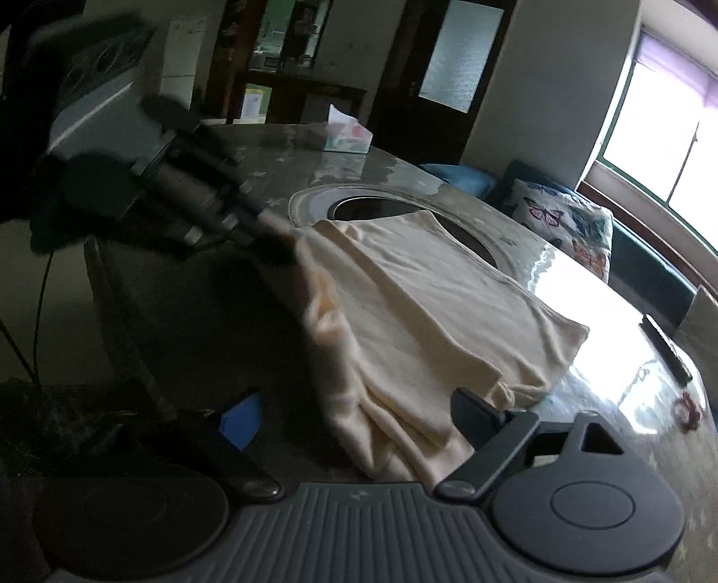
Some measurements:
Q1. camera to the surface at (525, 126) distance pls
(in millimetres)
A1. Estimated at 1643 millimetres.

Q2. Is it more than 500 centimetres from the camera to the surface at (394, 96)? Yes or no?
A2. No.

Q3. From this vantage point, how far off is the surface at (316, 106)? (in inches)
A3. Estimated at 101.1 inches.

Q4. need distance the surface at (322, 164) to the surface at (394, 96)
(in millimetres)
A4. Somewhere around 2300 millimetres.

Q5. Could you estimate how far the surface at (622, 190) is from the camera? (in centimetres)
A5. The camera is 175.7 centimetres from the surface at (622, 190).

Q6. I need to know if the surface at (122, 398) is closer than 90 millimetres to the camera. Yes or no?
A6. No.

